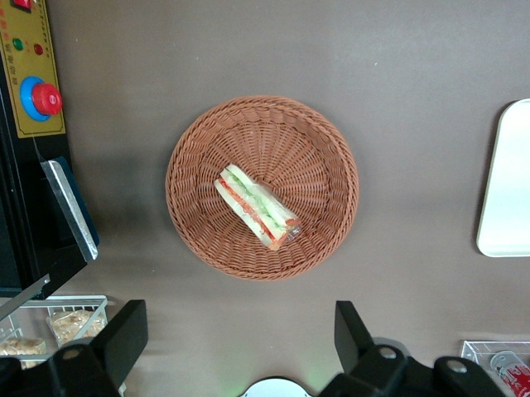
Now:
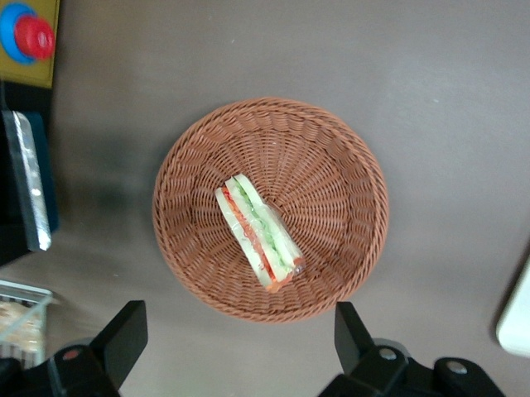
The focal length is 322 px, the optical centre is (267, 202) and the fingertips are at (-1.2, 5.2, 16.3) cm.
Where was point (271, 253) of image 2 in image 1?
[267, 220]
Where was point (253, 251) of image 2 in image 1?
[253, 221]
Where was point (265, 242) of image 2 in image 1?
[261, 213]
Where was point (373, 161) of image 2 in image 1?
[333, 128]
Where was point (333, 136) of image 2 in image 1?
[295, 115]
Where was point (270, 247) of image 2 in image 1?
[265, 215]
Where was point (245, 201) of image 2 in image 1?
[239, 185]
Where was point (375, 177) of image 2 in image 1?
[337, 140]
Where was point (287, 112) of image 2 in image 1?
[254, 106]
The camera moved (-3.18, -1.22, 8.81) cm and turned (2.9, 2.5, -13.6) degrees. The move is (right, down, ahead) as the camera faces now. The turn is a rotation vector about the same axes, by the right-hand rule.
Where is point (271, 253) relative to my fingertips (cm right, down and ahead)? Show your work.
In image 1: (267, 220)
Lens distortion: small
With the camera's turn undone = (267, 220) rotated by (-2.9, -2.5, 13.6) degrees = (247, 234)
Parallax in x = 247 - 271 = -24 px
Pixels from centre = 247 - 267 = -20 px
Depth = (focal length * move right - pixels from centre * move ahead) / parallax = (322 * (-3.18) - (-20) * 8.81) / (-24) = (-1023.96 - (-176.2)) / (-24) = -847.76 / (-24) = 35.3 cm
Right of the camera = (x - centre x) * depth / focal length = (271 - 267) * 35.3 / 322 = 0.4 cm
Down from the camera = (y - centre y) * depth / focal length = (253 - 202) * 35.3 / 322 = 5.6 cm
From the fingertips = (right, down, depth) - fingertips = (0.4, 5.6, 35.3) - (-1.2, 5.2, 16.3) = (1.6, 0.4, 19.0) cm
Would closing now pinch that exact spot? no
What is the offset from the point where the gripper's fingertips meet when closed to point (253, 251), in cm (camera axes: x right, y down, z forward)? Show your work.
In image 1: (253, 221)
Lens distortion: small
With the camera's turn undone = (253, 221) rotated by (-2.9, -2.5, 13.6) degrees = (233, 232)
Parallax in x = 233 - 253 = -20 px
Pixels from centre = 233 - 267 = -34 px
Depth = (focal length * move right - pixels from centre * move ahead) / parallax = (322 * (-3.18) - (-34) * 8.81) / (-20) = (-1023.96 - (-299.54)) / (-20) = -724.42 / (-20) = 36.2 cm
Right of the camera = (x - centre x) * depth / focal length = (253 - 267) * 36.2 / 322 = -1.6 cm
Down from the camera = (y - centre y) * depth / focal length = (251 - 202) * 36.2 / 322 = 5.5 cm
From the fingertips = (right, down, depth) - fingertips = (-1.6, 5.5, 36.2) - (-1.2, 5.2, 16.3) = (-0.4, 0.3, 19.9) cm
Would closing now pinch that exact spot? no
